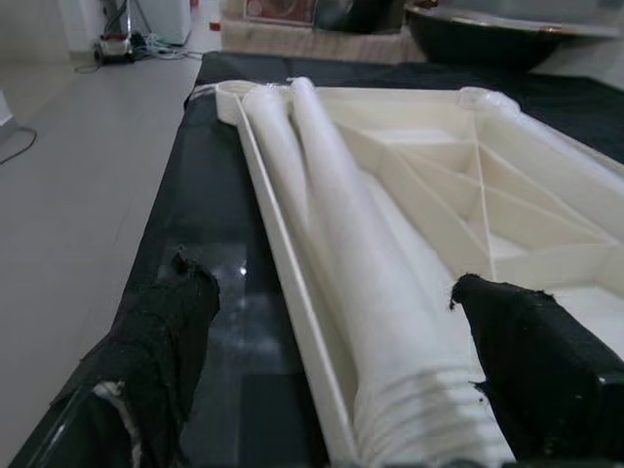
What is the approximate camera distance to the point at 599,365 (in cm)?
6.2

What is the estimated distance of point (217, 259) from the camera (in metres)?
0.260

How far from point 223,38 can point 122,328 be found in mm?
1064

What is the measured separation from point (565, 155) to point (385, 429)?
318 millimetres

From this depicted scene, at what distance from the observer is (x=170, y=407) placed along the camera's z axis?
0.231ft

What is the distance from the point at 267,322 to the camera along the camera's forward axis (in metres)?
0.217

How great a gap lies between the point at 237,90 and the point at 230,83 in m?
0.025

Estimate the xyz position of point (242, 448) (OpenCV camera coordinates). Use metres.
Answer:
(-0.030, 0.086, 0.159)

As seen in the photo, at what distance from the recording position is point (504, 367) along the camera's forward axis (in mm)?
82

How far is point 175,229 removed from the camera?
288mm

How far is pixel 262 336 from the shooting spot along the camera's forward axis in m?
0.208

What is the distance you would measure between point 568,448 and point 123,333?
0.249 feet

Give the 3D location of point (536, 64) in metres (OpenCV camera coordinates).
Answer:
(0.461, -0.352, 0.828)

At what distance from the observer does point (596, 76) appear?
84.3 centimetres

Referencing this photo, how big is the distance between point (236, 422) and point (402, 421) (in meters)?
0.084

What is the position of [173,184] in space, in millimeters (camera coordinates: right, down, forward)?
(-122, -42, 341)

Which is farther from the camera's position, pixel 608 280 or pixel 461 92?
pixel 461 92

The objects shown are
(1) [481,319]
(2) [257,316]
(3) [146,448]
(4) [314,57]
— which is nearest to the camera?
(3) [146,448]

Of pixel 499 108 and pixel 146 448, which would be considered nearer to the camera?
pixel 146 448

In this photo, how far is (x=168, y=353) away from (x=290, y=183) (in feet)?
0.705

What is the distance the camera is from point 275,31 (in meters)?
0.992

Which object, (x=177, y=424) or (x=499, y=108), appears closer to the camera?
(x=177, y=424)

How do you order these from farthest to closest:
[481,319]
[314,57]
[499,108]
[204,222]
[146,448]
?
[314,57] > [499,108] > [204,222] > [481,319] > [146,448]
